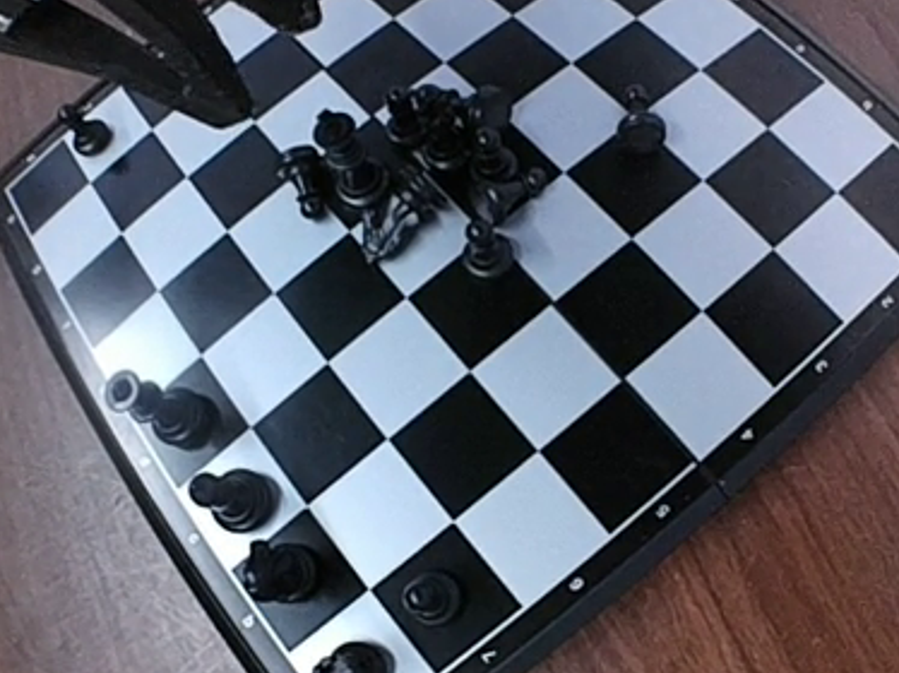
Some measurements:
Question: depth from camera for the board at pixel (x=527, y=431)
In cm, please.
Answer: Its depth is about 23.5 centimetres.

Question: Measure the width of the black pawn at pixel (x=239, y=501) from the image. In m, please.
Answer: I'd say 0.018 metres.

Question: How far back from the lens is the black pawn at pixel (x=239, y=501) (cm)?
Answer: It's 23.4 centimetres away.

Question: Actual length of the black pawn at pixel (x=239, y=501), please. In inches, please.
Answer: It comes to about 1.0 inches.

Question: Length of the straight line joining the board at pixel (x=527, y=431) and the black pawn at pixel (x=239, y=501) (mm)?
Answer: Somewhere around 88 millimetres.

